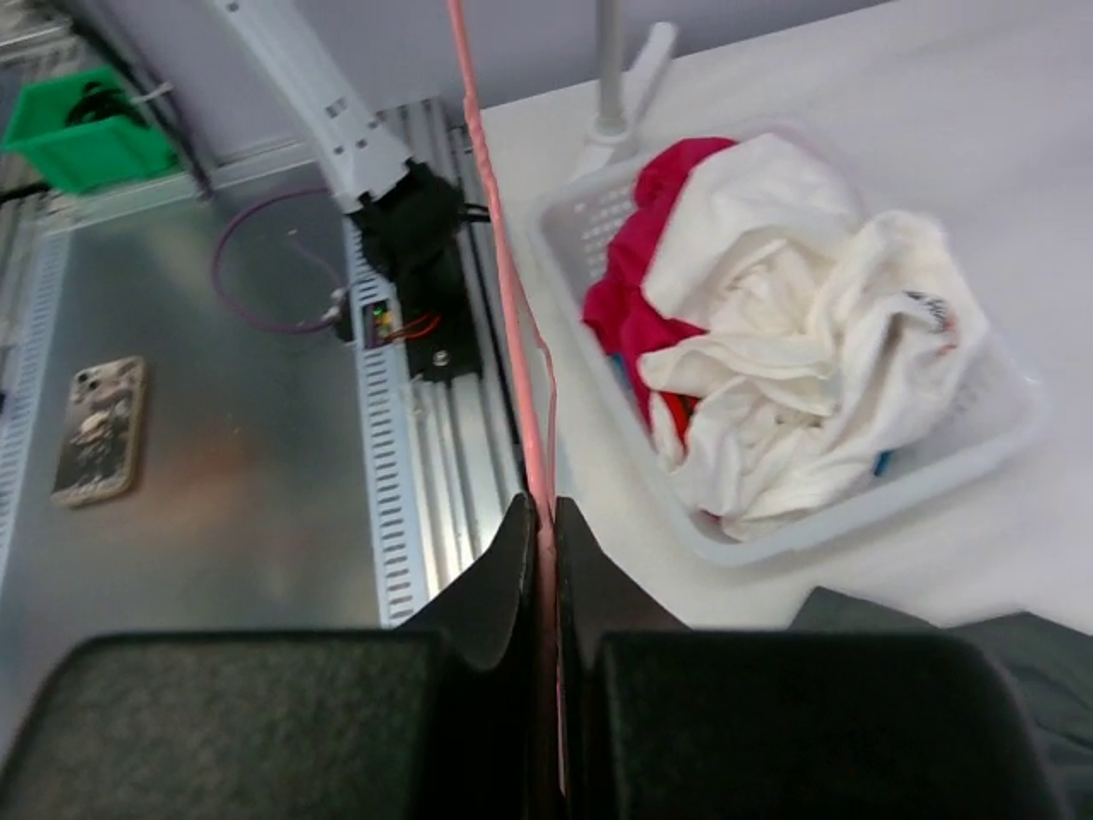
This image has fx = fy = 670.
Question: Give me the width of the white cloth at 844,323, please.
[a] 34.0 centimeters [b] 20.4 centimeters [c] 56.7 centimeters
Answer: b

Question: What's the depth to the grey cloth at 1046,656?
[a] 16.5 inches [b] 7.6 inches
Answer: a

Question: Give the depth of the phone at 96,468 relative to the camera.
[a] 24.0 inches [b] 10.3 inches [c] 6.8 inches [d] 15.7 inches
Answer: a

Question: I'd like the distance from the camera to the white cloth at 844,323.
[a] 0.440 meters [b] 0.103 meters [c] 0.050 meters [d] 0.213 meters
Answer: a

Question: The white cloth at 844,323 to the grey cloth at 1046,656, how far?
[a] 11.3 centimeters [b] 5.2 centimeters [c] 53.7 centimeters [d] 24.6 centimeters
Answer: d

